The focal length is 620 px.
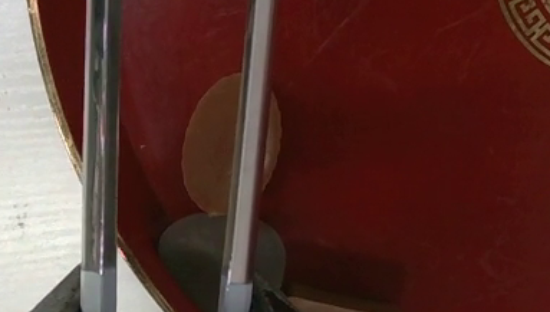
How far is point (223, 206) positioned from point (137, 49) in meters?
0.050

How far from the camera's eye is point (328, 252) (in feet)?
0.614

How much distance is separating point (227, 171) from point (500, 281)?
0.090 metres

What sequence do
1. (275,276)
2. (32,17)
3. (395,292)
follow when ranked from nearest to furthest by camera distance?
(32,17)
(275,276)
(395,292)

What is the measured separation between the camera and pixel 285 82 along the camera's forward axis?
0.177 metres

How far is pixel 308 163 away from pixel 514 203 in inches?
2.34

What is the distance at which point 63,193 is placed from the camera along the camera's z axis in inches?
7.18

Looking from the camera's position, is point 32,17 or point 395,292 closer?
point 32,17

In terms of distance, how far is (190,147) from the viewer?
16.2 cm

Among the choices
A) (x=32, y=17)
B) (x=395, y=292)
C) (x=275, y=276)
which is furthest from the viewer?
(x=395, y=292)

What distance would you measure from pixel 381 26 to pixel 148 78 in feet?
0.211

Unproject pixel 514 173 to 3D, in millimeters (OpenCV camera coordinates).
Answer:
(66, 5, 186)

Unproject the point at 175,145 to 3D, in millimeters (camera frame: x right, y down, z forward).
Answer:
(-28, -3, 176)

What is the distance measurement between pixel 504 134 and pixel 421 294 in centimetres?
5.1

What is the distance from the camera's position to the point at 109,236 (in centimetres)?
11.7

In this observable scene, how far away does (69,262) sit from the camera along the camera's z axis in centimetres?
18.7

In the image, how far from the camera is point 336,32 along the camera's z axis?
0.175 metres

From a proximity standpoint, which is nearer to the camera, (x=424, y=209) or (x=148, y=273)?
(x=148, y=273)

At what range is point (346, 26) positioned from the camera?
0.175 metres

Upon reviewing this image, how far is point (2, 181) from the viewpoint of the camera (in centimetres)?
18.0

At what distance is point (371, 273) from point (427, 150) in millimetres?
39

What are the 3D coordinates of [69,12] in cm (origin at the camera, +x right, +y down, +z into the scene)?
(-5.2, -3.6, 15.3)
